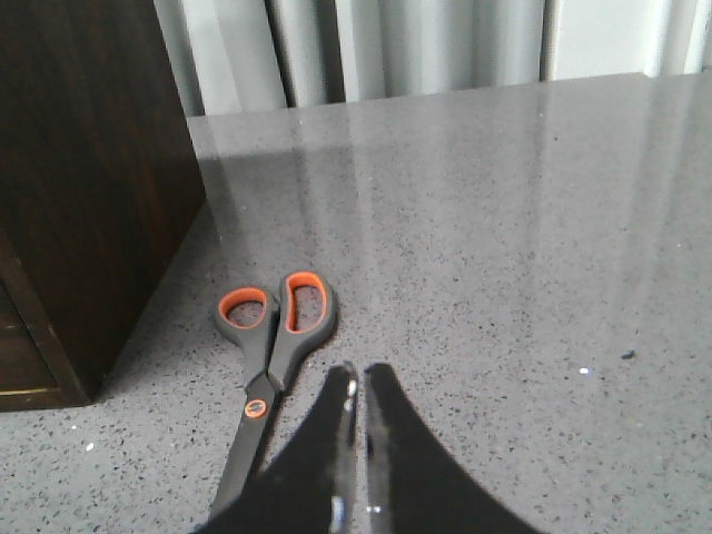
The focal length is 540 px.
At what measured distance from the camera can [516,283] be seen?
1.164ft

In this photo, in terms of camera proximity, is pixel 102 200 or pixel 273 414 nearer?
pixel 273 414

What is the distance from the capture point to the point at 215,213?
0.480 metres

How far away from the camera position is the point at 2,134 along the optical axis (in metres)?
0.239

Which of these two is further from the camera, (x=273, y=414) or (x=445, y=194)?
(x=445, y=194)

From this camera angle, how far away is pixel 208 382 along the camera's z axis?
305mm

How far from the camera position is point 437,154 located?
54.4 centimetres

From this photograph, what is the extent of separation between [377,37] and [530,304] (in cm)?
46.8

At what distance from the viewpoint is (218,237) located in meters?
0.443

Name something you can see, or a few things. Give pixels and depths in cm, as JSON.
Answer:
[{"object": "scissors", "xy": [273, 335], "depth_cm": 32.3}]

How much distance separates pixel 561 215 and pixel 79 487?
1.173 feet

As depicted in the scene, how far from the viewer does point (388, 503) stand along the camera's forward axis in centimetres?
6.8

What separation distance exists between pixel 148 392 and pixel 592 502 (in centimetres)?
22.7

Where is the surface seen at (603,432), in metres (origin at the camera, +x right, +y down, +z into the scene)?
(0.112, 0.082, 0.254)

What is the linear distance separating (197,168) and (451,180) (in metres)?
0.226

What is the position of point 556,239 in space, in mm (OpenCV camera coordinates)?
(141, -11, 393)

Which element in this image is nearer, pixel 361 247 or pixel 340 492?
pixel 340 492

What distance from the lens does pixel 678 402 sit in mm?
264
